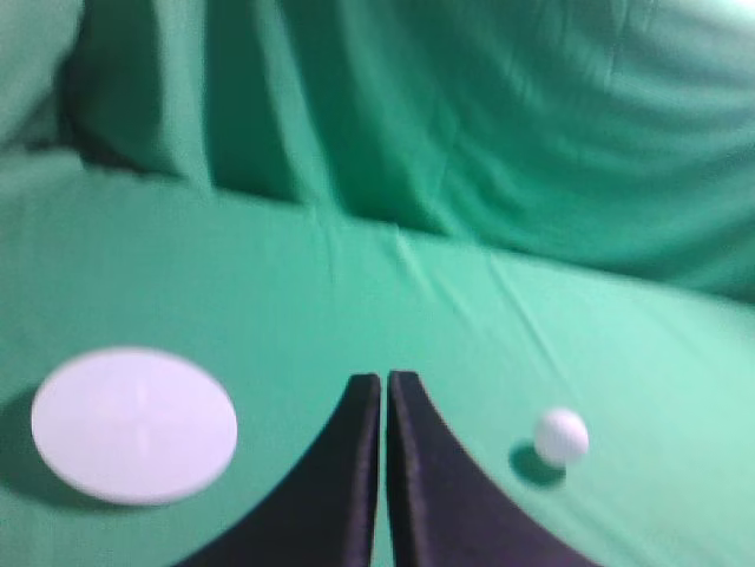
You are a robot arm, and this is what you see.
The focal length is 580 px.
### Determine where the ball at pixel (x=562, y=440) lies with respect to the gripper's fingertips, reporting x, y, z in millimeters with camera axes x right, y down, z forward.
(130, 94, 299)

